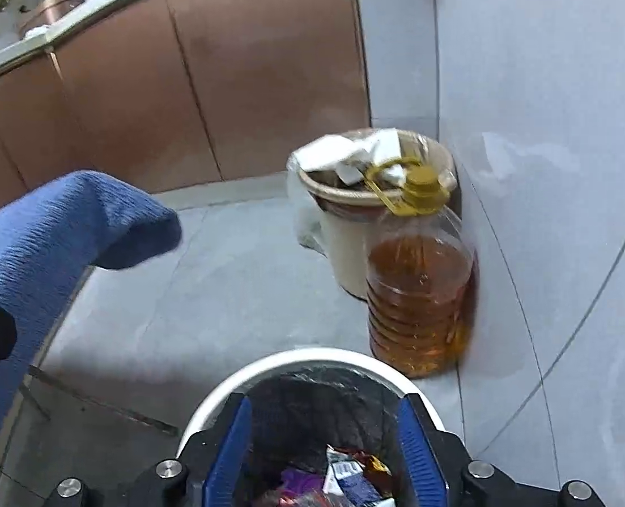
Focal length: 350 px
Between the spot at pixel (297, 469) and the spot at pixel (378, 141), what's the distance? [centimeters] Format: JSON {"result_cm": 57.8}
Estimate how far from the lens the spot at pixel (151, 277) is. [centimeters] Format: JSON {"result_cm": 89.8}
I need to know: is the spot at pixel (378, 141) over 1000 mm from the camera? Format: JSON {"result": false}
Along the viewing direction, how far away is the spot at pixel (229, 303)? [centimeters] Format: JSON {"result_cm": 77.3}
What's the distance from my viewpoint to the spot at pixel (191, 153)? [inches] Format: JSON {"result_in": 38.5}
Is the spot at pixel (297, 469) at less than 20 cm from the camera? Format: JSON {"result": false}
